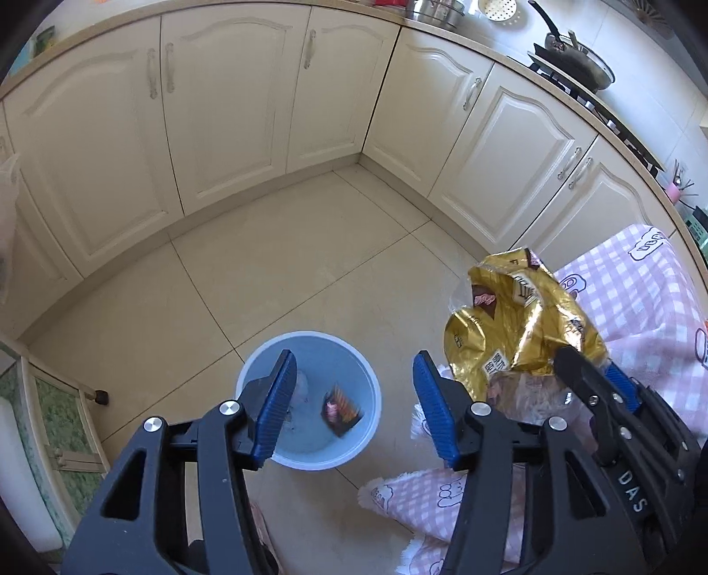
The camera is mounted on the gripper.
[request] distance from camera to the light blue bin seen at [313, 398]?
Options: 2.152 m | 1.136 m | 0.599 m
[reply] 0.599 m
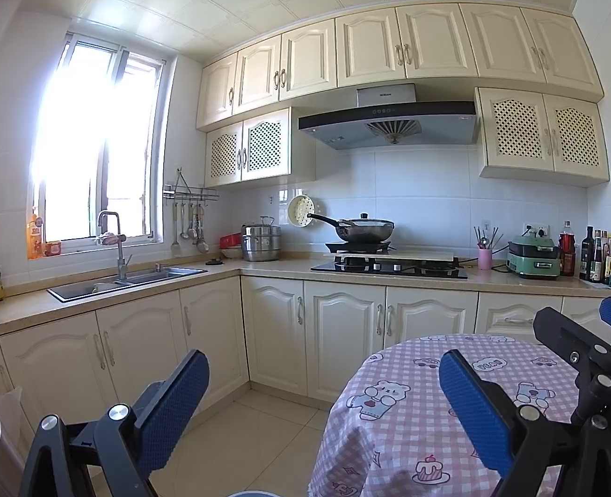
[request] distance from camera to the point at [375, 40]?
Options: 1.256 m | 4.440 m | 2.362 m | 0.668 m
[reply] 1.256 m
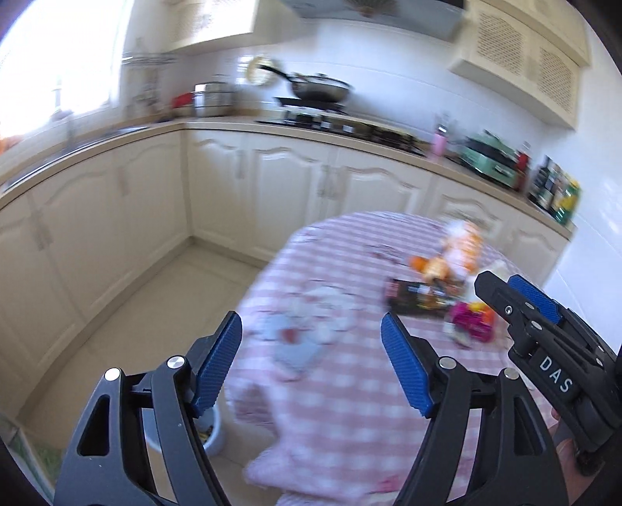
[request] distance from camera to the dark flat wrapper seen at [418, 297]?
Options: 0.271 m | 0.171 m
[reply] 0.271 m
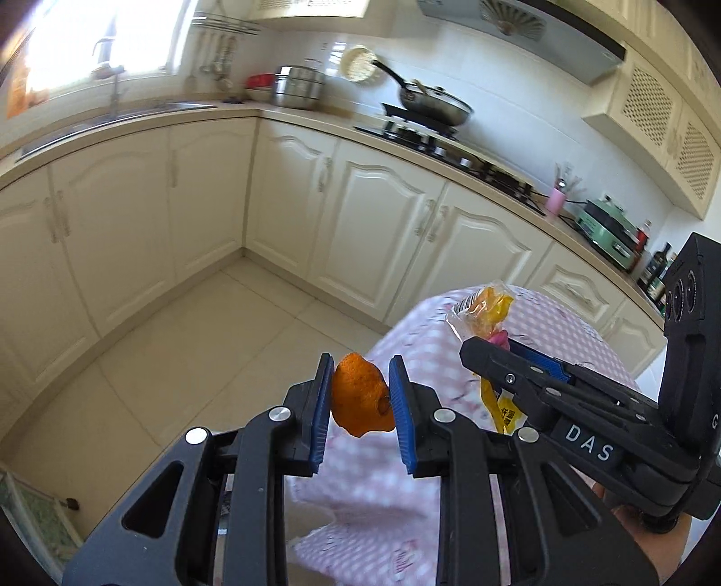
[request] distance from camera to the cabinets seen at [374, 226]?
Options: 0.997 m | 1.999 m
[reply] 0.997 m
